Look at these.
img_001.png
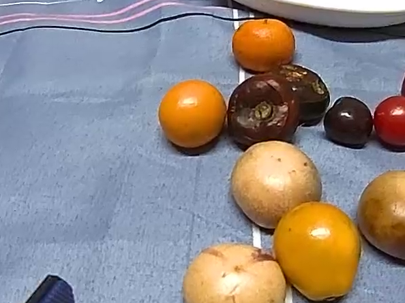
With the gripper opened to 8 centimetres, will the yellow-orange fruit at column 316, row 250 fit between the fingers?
Yes

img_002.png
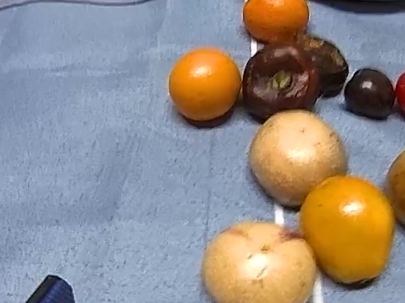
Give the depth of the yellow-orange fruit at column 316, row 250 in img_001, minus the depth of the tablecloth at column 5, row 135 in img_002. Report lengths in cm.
-5.4

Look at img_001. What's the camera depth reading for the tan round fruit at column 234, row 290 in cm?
15.2

